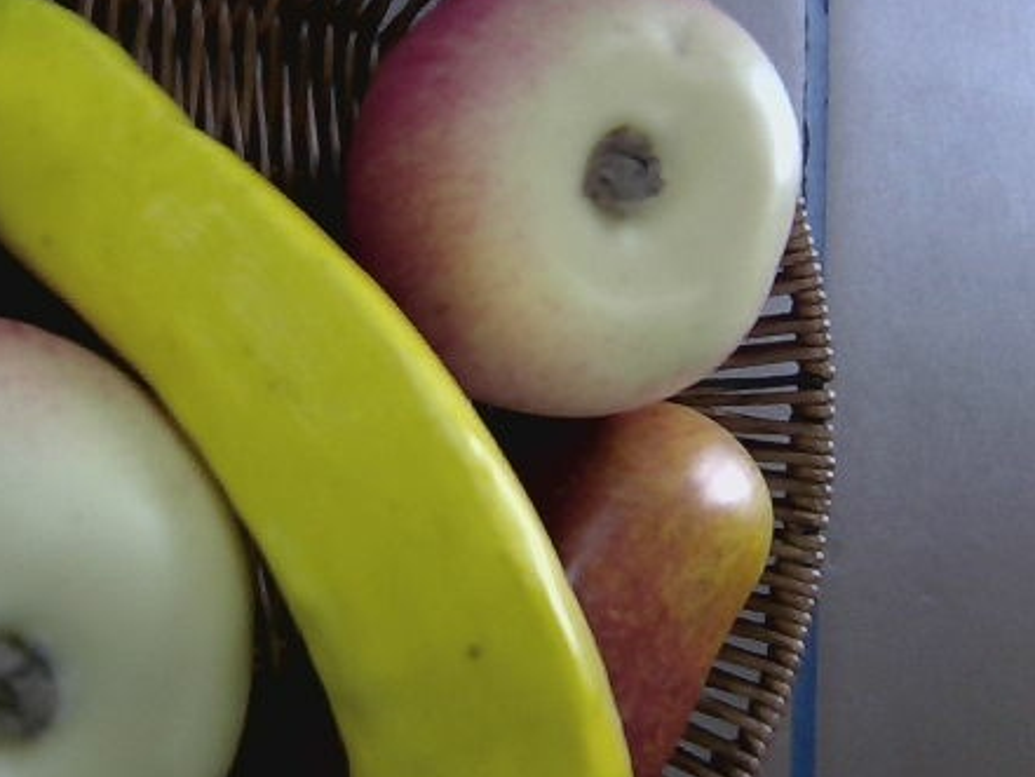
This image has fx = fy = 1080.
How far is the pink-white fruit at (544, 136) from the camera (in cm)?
18.1
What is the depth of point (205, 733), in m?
0.135
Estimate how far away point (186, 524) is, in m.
0.133
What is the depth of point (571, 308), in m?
0.170
